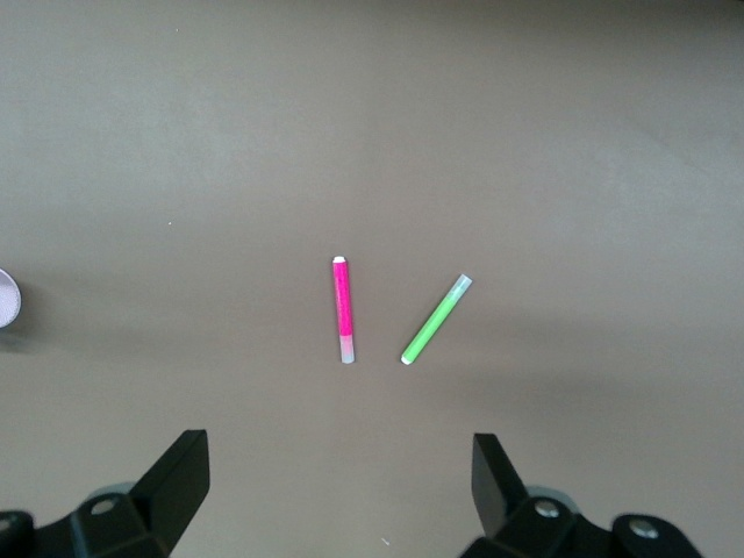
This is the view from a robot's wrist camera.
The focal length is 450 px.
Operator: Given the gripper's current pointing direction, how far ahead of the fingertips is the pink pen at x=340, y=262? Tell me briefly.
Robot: Still 38.8 cm.
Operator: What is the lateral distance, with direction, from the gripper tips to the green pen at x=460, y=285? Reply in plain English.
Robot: 11.9 cm right to line up with the green pen at x=460, y=285.
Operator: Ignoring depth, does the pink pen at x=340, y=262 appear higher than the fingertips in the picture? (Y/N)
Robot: Y.
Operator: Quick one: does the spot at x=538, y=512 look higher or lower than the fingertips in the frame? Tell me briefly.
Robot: The spot at x=538, y=512 is lower in the frame.
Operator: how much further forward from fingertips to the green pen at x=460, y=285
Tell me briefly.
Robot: Estimated 38.8 cm.
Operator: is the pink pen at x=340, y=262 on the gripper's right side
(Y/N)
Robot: N
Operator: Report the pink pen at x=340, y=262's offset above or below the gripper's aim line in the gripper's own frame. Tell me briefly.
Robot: Approximately 3.8 cm up.
